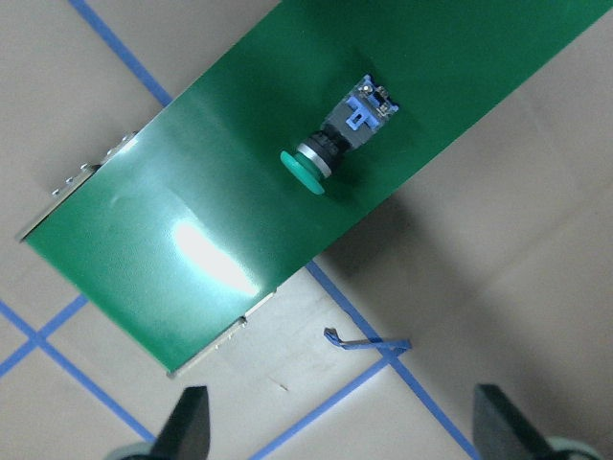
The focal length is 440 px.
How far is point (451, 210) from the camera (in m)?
0.413
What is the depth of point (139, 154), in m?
0.309
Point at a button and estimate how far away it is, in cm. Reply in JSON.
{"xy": [340, 144], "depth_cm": 31.1}
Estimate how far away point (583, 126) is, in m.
0.403
